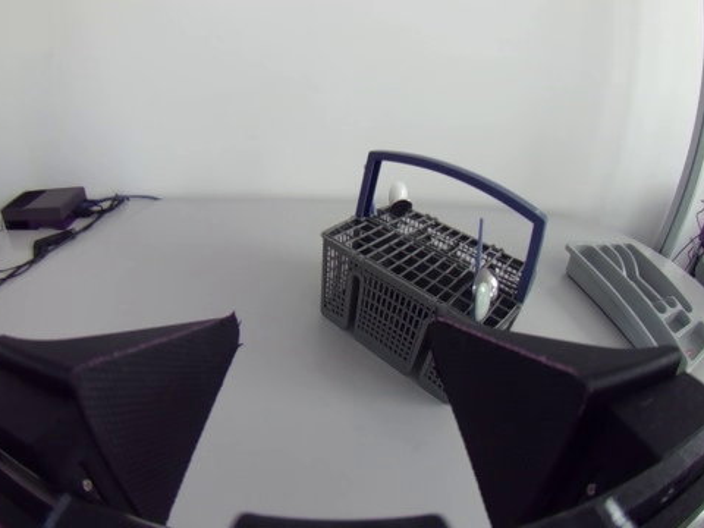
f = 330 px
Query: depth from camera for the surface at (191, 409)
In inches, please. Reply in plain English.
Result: Looking through the camera, the surface at (191, 409) is about 2.9 inches away.
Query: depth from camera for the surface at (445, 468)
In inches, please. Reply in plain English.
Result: Looking through the camera, the surface at (445, 468) is about 10.6 inches away.
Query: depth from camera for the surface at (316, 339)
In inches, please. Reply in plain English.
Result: Looking through the camera, the surface at (316, 339) is about 15.7 inches away.
